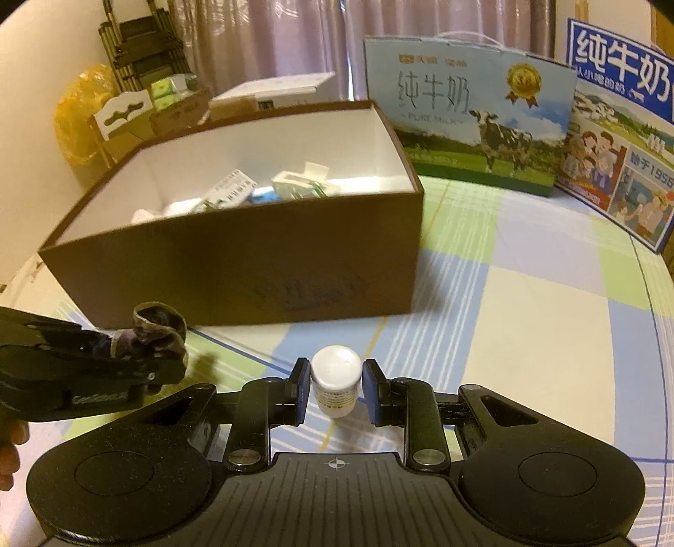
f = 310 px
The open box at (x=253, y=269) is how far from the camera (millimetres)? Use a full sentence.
The depth of the open box at (x=253, y=269) is 203 mm.
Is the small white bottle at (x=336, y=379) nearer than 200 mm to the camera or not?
yes
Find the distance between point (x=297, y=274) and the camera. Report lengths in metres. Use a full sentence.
From where the picture was taken, point (x=297, y=274) is about 0.208 m away.
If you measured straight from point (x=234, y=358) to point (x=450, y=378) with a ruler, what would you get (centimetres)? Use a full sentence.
Point (x=234, y=358) and point (x=450, y=378) are 16.0 cm apart.
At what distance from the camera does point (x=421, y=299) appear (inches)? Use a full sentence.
The range from the camera to point (x=421, y=299) is 9.9 in.
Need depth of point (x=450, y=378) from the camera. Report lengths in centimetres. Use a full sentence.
Point (x=450, y=378) appears at a camera distance of 20.2 cm.
